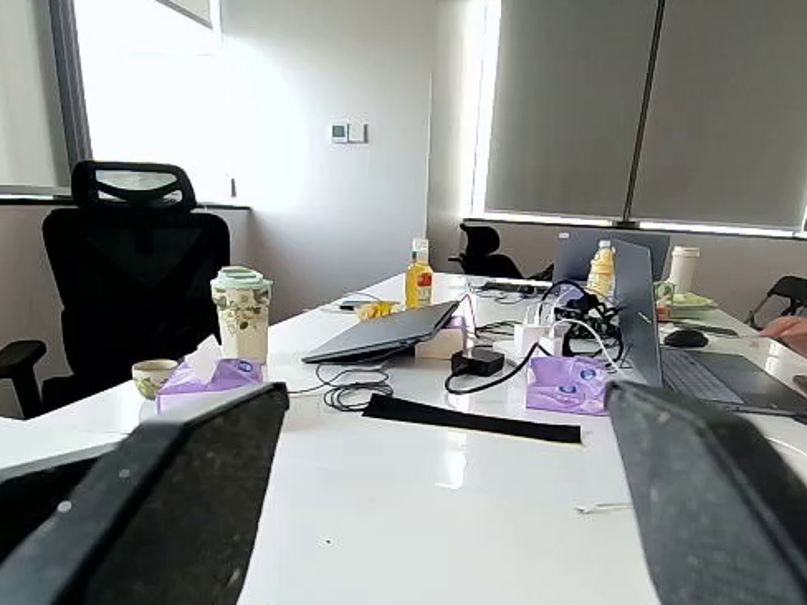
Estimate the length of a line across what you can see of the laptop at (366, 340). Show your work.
True size ≈ 25.0 cm
Endpoints: (305, 356), (447, 321)
Size in pixels = √((447 - 305)² + (356 - 321)²) = 146 px
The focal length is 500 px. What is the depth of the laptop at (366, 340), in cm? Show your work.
Distance = focal length · true size / size in pixels = 500 · 25.0 / 146 = 85.6 cm
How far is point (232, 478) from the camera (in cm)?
8.2
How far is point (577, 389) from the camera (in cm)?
70.9
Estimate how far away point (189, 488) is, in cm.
7.0
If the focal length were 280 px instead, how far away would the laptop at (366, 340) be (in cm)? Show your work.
Distance = focal length · true size / size in pixels = 280 · 25.0 / 146 = 47.9 cm
